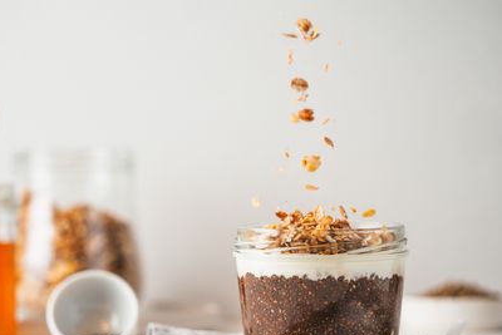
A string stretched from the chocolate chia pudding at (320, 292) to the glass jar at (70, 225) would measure 0.336 m.
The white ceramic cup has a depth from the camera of 0.913 m.
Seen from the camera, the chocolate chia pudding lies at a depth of 0.713 m.
